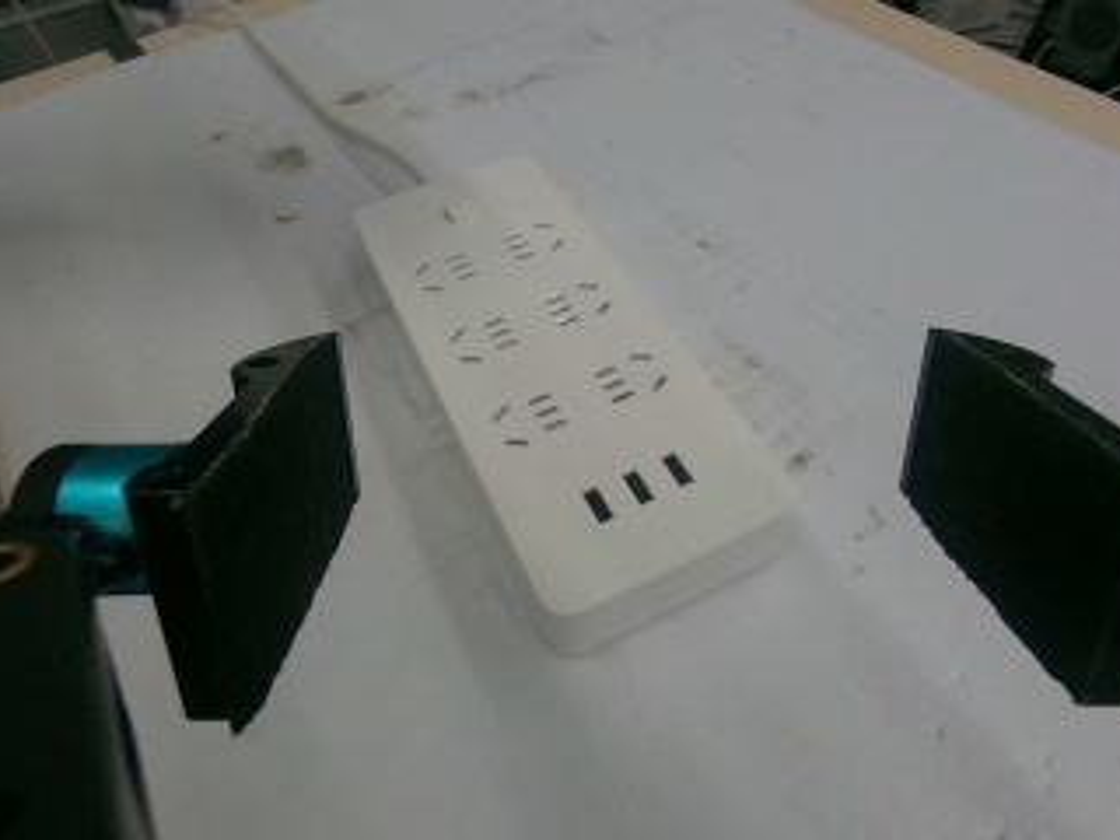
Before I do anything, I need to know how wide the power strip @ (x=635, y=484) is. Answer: ~3.3in.
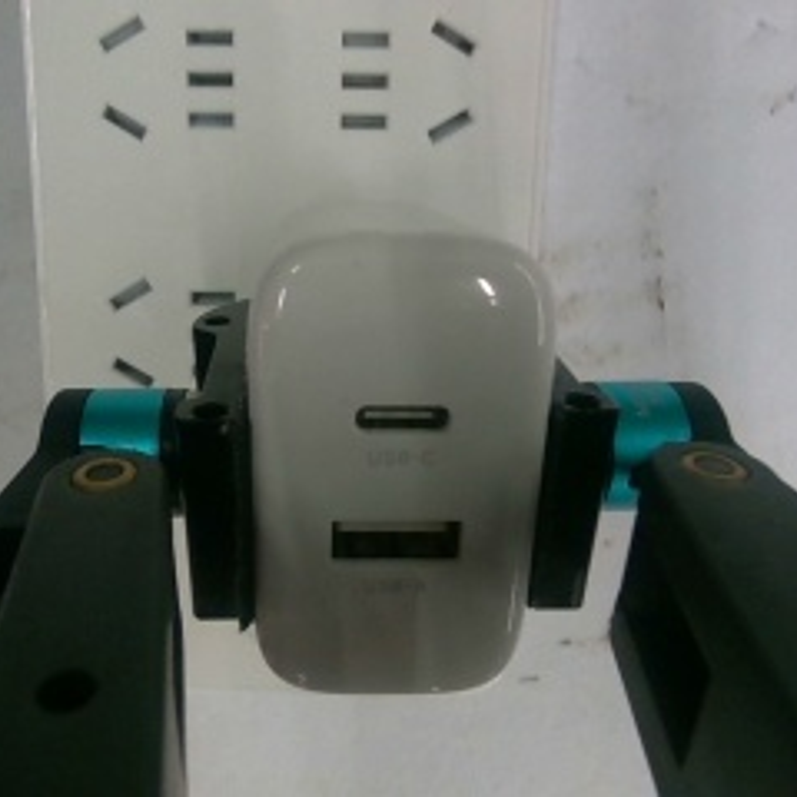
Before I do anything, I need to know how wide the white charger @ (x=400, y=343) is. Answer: ~1.3in.
